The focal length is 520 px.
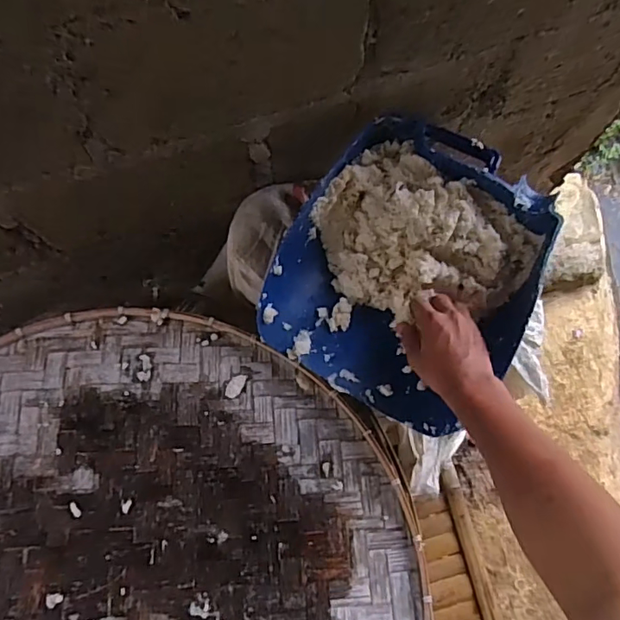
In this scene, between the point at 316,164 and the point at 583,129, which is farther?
the point at 583,129

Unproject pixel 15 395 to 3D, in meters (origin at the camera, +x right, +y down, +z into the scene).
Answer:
(-0.375, 0.109, 0.673)

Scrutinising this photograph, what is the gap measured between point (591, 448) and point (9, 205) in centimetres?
130.3

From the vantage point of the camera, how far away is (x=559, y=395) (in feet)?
4.15

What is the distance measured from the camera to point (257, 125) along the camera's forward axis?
62.8cm

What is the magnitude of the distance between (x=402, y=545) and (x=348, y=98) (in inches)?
21.33

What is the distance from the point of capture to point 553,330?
4.226 feet

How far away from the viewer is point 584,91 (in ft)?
2.62

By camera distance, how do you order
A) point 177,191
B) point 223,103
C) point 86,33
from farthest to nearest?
point 177,191
point 223,103
point 86,33

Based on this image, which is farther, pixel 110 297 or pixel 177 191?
pixel 110 297

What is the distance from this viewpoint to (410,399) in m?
0.64

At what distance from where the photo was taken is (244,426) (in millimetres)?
656

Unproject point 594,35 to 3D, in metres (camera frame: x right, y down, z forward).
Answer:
(0.369, -0.355, 0.663)

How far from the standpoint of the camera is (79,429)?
0.66 metres

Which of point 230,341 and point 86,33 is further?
point 230,341

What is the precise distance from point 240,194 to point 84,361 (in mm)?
313

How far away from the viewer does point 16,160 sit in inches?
22.29

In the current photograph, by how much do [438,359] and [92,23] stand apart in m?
0.45

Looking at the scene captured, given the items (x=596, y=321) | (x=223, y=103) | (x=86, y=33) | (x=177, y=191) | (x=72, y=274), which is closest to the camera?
(x=86, y=33)

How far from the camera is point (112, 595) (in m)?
0.59

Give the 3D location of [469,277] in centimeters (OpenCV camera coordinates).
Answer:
(20.7, -4.2, 66.9)

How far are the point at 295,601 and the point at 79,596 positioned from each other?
24.5 centimetres

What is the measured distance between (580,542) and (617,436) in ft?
3.74
